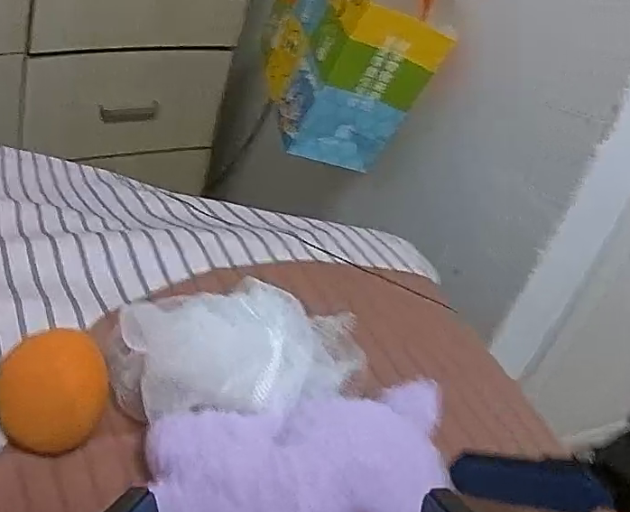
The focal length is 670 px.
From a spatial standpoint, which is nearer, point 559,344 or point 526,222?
point 526,222

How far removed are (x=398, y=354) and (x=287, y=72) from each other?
511 millimetres

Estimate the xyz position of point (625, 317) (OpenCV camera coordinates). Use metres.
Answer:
(0.385, 0.067, 0.773)

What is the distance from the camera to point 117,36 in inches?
36.77

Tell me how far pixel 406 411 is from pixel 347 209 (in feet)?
2.133

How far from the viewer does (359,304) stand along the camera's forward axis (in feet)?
1.141

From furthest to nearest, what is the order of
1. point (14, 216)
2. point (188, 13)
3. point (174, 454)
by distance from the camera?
point (188, 13), point (14, 216), point (174, 454)

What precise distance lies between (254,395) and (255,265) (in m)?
0.134

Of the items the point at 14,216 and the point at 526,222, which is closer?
the point at 14,216

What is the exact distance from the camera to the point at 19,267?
0.287 m

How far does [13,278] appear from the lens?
0.280 m

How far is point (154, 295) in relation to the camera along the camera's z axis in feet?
0.993

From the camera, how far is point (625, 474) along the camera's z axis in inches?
7.34

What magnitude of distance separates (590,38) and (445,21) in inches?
7.41

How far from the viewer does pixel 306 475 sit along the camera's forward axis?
19.7cm

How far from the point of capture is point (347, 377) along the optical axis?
24.9 cm

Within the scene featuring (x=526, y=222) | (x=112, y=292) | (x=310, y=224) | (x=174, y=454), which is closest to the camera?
(x=174, y=454)

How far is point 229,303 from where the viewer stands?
0.233m

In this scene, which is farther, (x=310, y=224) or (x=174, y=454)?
(x=310, y=224)

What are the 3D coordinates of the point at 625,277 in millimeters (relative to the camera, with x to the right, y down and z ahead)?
(355, 16, 714)

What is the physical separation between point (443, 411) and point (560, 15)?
44.0 centimetres

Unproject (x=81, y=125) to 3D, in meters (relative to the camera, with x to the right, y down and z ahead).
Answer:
(-0.357, -0.209, 0.992)

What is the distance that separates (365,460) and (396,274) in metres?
0.194
